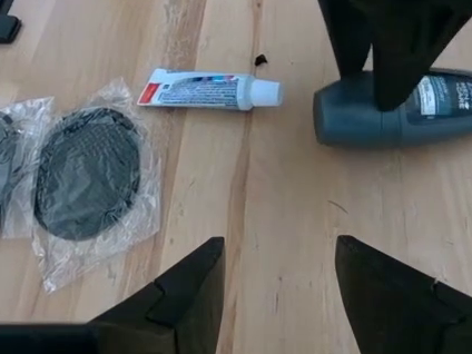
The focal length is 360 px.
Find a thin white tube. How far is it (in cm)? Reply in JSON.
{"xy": [209, 91], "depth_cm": 24.1}
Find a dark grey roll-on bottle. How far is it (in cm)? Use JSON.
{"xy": [410, 107], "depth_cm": 19.7}
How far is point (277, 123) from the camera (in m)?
0.243
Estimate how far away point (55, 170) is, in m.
0.236
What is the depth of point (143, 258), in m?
0.216
